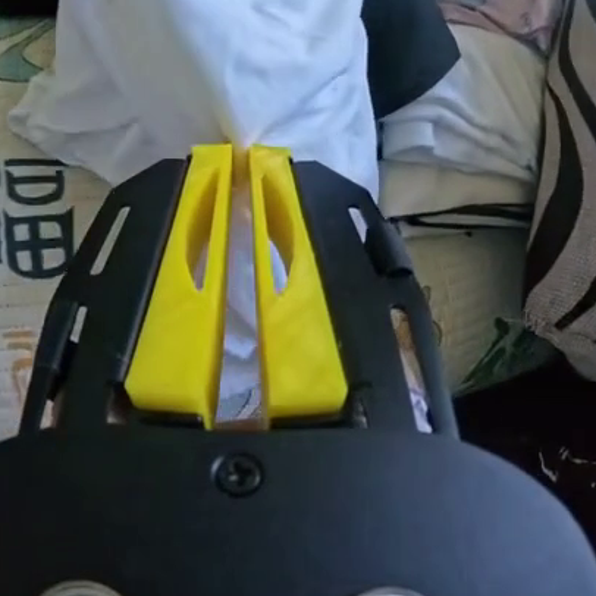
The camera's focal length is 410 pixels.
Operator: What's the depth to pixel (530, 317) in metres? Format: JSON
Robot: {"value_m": 0.305}
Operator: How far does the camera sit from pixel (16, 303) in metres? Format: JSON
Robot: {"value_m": 0.249}
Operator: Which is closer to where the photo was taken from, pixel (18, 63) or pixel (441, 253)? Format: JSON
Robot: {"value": "pixel (18, 63)"}
